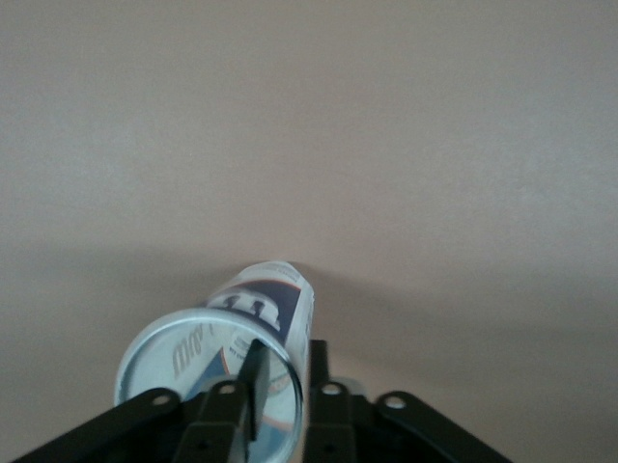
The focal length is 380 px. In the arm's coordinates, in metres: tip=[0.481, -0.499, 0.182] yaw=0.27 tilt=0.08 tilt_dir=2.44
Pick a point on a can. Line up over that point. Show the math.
Can: pixel (275, 304)
Where the gripper would land: (288, 377)
Error right in the image ≈ -0.010 m
Error up in the image ≈ 0.025 m
Image right, in the arm's axes = (cos(yaw), sin(yaw)) = (cos(0.27), sin(0.27)) = (0.964, 0.267)
Image up, in the arm's axes = (-sin(yaw), cos(yaw)) = (-0.267, 0.964)
Move = error right × image right + error up × image up = -0.010 × (0.964, 0.267) + 0.025 × (-0.267, 0.964) = (-0.016, 0.021) m
New position = tip + move = (0.481, -0.499) + (-0.016, 0.021) = (0.465, -0.478) m
Distance to move = √((-0.016)² + 0.021²) = 0.026 m
Lined up already (within 0.02 m)? 0.026 ≥ 0.02, so no
